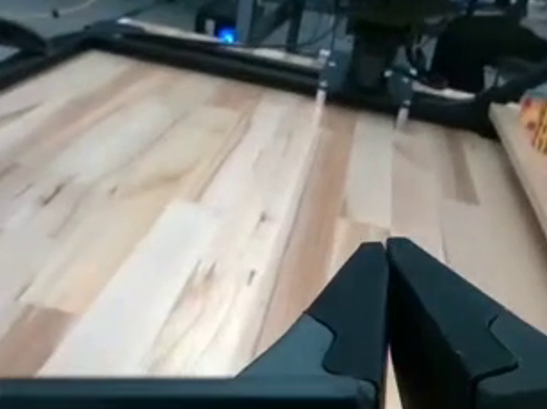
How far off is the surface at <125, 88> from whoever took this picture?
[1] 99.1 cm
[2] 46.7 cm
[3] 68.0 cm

[3] 68.0 cm

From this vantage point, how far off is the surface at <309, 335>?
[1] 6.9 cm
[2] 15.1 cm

[1] 6.9 cm

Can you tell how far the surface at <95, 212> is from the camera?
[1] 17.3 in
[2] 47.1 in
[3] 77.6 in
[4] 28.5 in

[1] 17.3 in

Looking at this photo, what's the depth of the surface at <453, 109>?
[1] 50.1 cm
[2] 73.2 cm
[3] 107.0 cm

[2] 73.2 cm

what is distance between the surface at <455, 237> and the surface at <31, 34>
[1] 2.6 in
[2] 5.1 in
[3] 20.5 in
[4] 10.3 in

[3] 20.5 in

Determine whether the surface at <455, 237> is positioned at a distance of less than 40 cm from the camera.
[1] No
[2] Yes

[1] No

